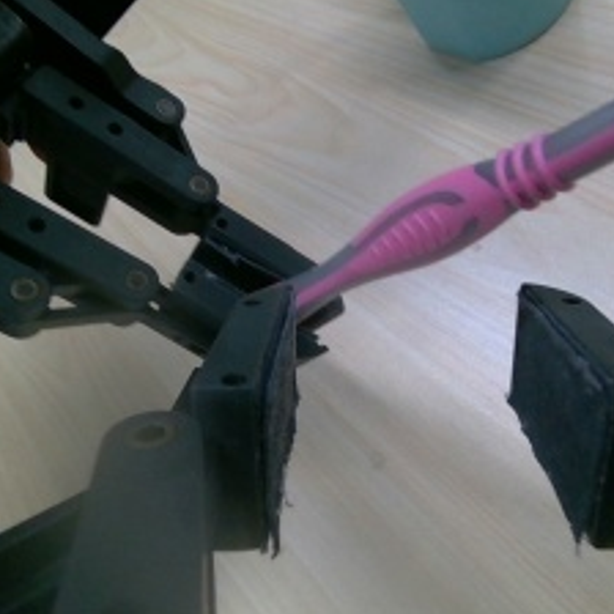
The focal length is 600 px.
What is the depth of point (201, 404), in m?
0.071
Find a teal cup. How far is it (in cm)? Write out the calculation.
Position in the image: (481, 9)
Edge pixels: (407, 13), (563, 13)
Span in pixels = 563 − 407 = 156 px
Physical span ≈ 6.6 cm
Distance from the camera = focal length × physical span ÷ span in pixels = 600 × 6.6 ÷ 156 = 25.4 cm
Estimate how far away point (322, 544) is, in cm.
20.1
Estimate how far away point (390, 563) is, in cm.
18.8
